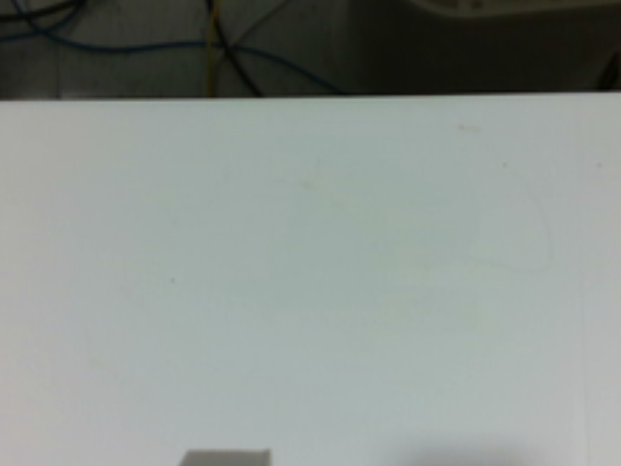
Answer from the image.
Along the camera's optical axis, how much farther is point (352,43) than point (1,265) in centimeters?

86.6

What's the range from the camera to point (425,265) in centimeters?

35.1

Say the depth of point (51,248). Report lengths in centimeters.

35.1

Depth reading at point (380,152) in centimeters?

35.2

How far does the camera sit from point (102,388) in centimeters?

35.0

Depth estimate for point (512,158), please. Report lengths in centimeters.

35.2

